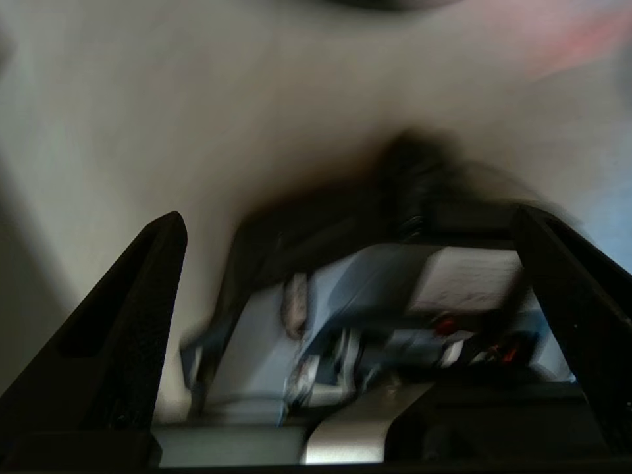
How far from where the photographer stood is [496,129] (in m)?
0.621

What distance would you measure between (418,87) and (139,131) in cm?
35.5

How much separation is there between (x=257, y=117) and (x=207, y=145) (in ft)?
0.240

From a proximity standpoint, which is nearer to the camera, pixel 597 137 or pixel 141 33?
pixel 141 33

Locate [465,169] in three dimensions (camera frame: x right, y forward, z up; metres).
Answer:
(0.225, 0.651, 0.102)

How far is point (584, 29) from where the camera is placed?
1.804 ft

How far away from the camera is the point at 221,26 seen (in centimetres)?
46.6

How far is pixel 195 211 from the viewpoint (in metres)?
0.607

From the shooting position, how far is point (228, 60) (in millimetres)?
486

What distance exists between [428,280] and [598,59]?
42.0cm

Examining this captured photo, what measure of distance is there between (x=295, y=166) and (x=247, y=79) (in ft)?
0.432

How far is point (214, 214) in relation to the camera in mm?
613

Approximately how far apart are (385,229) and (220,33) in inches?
11.02

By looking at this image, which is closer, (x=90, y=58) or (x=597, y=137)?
(x=90, y=58)

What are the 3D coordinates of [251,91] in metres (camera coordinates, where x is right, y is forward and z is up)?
(-0.077, 0.512, 0.172)

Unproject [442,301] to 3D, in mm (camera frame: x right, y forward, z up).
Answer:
(127, 433, -65)

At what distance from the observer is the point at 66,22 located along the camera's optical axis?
1.471 feet

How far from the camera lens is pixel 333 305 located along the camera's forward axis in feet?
1.387

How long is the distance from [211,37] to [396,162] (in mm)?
272

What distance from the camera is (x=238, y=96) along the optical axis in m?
0.514
